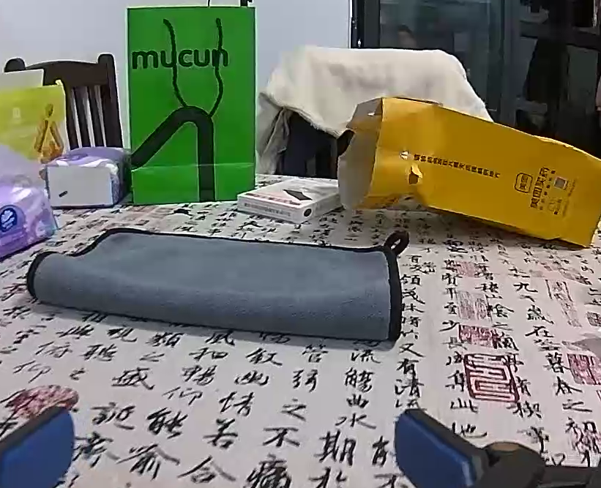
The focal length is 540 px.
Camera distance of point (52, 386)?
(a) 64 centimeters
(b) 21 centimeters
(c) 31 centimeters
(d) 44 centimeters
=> c
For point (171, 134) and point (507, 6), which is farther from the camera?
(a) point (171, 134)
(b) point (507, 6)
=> b
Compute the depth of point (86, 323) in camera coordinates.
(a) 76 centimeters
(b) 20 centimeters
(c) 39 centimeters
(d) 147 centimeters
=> c
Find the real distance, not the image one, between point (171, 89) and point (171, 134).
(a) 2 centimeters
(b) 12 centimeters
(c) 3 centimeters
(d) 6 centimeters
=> d
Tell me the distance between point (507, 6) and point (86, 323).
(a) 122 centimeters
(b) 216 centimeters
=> b
